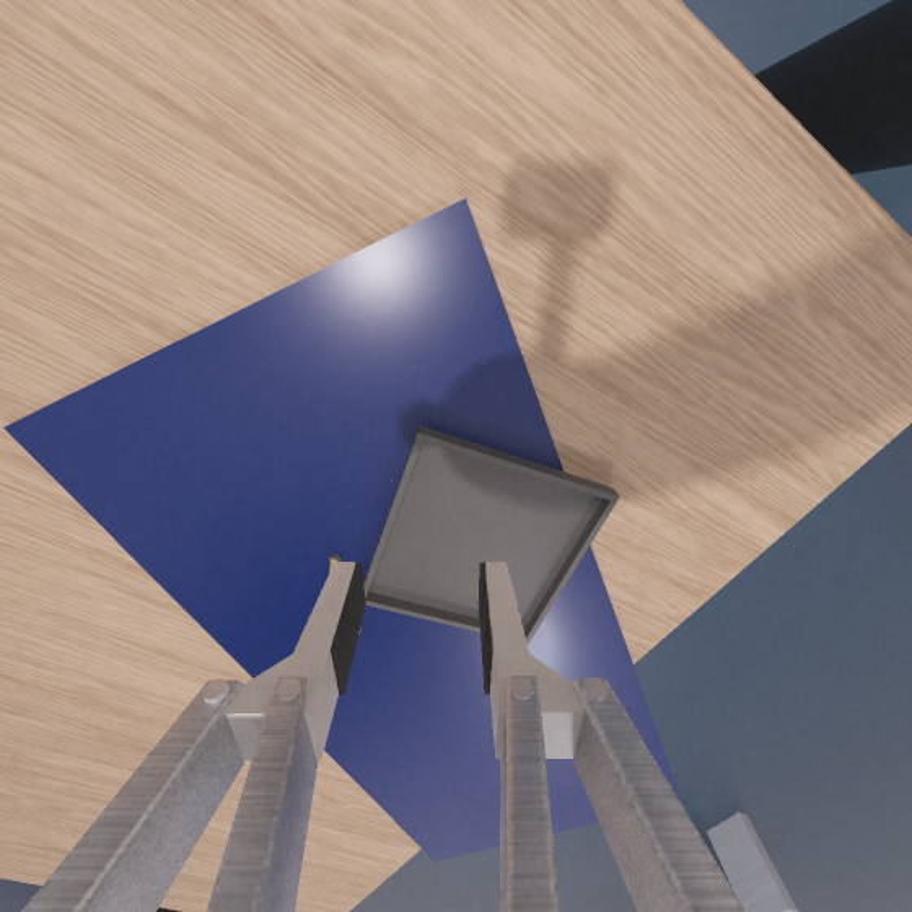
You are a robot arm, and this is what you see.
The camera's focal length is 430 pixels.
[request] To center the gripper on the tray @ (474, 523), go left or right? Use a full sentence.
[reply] To center on the tray @ (474, 523), the arm must translate right.
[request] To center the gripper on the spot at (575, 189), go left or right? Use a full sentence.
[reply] To center on the spot at (575, 189), the arm must translate right.
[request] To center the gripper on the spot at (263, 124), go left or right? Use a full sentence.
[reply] To center on the spot at (263, 124), the arm must translate left.
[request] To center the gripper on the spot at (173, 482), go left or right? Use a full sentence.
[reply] To center on the spot at (173, 482), the arm must translate left.
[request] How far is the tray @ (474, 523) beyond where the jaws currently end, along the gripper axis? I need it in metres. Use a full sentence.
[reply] The gripper's remaining advance to be level with the tray @ (474, 523) is 0.17 metres.
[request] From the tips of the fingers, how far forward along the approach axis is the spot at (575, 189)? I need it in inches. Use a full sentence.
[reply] The remaining forward travel before the fingers are even with the spot at (575, 189) is 7 inches.
